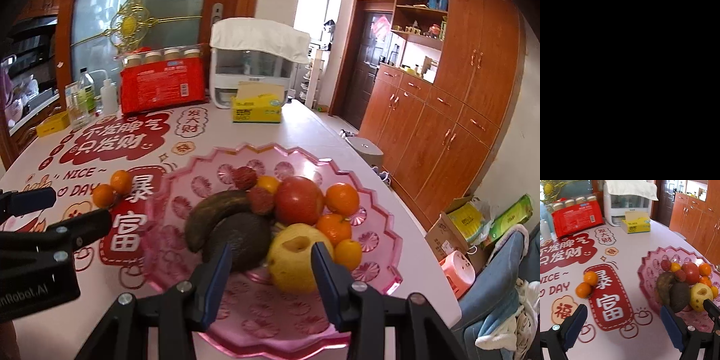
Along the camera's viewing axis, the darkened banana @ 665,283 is 22.7 centimetres out.
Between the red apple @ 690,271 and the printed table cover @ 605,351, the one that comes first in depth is the printed table cover.
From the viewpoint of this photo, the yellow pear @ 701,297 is 20.2 centimetres away.
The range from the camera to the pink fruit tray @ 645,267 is 25.1 centimetres.
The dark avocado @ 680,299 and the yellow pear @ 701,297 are 5.8 centimetres apart.
